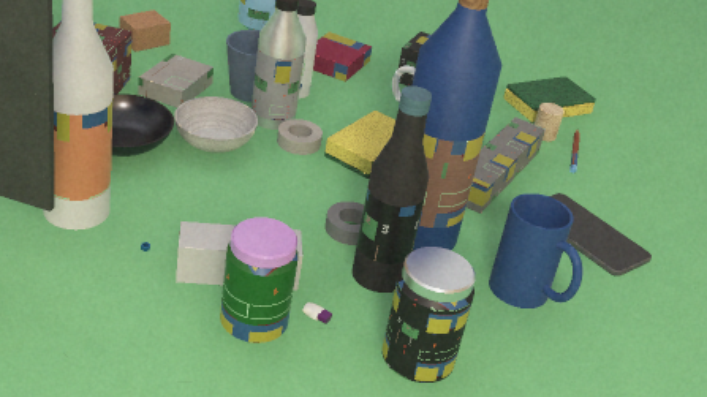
Is it the point at <233, 283> or the box at <146, 29> that's farther from the camera? Reply in plain English.
The box at <146, 29> is deeper.
Is it the bottle at <456, 111> or the point at <703, 70> that's farther from the camera? Reply in plain English.
The point at <703, 70> is deeper.
Is it the point at <397, 209> or the point at <257, 204> that's farther from the camera? Reply in plain English.
The point at <257, 204> is deeper.
